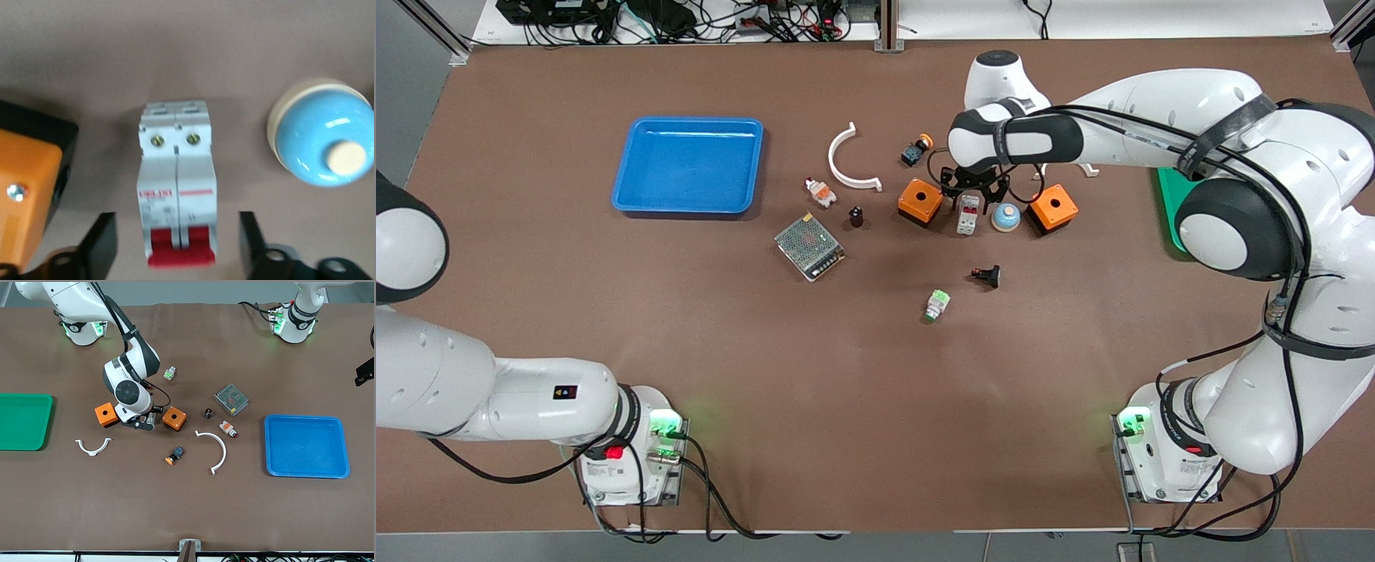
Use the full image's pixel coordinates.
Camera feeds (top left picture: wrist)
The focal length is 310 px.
The breaker located at (177, 182): lateral and vertical shift needed to align the TCP? In millimeters, please. Format: JSON Count left and down as positive. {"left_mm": -2, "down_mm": -30}
